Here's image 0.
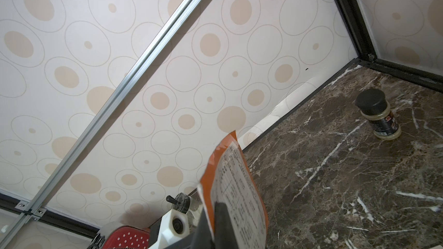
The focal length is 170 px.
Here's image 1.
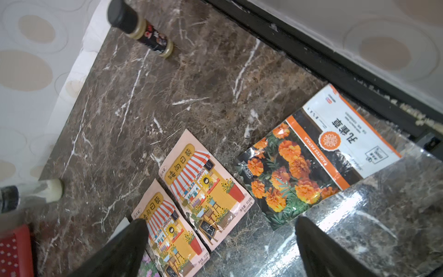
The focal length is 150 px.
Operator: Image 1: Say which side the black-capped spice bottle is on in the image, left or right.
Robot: left
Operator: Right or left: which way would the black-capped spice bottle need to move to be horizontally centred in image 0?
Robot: left
